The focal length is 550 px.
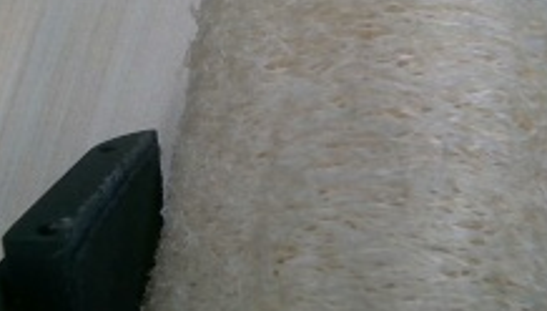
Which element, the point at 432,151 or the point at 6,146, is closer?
the point at 432,151

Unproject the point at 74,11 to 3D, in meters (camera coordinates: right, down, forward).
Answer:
(-0.051, -0.037, 0.140)

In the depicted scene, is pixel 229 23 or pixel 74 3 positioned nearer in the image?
pixel 229 23

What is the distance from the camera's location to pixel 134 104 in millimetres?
131

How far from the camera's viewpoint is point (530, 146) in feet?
0.214

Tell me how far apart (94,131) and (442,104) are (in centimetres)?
9.1

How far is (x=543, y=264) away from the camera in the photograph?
0.063 meters

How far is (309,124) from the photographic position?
0.064 meters

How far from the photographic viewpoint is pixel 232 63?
0.063 metres

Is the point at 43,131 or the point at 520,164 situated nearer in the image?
the point at 520,164

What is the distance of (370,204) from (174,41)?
0.090 metres

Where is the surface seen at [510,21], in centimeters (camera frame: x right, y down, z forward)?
(3.0, -1.7, 6.7)

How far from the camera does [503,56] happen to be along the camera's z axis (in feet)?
0.216

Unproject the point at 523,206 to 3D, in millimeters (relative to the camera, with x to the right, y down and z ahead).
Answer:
(30, 6, 63)

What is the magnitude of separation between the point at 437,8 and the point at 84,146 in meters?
0.091

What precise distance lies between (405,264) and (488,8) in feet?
0.112

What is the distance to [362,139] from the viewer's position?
2.44 inches

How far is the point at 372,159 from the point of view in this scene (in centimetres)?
6.1

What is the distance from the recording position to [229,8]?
65 millimetres
